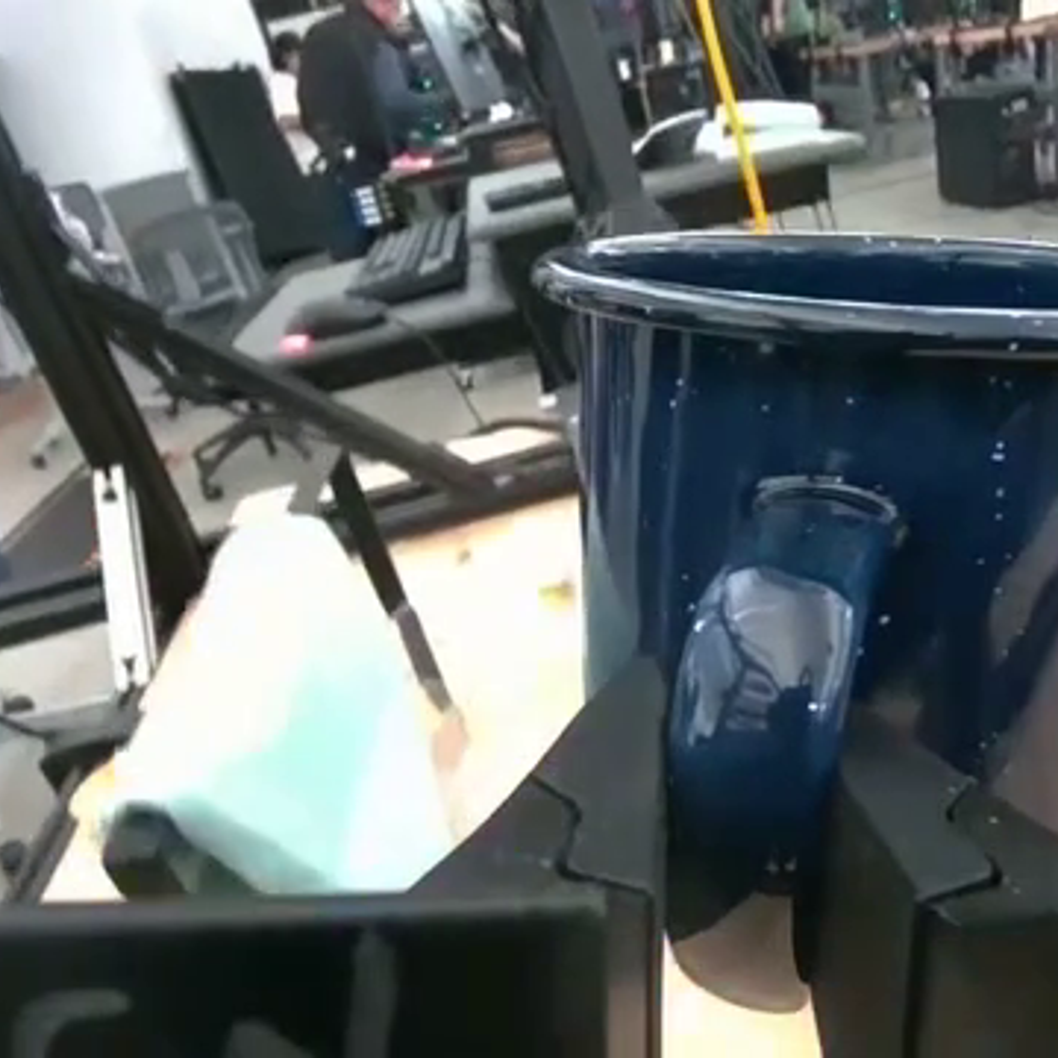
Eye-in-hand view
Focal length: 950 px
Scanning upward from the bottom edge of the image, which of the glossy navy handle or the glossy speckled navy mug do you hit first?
The glossy navy handle.
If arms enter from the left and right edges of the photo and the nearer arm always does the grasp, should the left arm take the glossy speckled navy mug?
No.
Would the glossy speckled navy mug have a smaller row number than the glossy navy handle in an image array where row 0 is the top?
Yes.
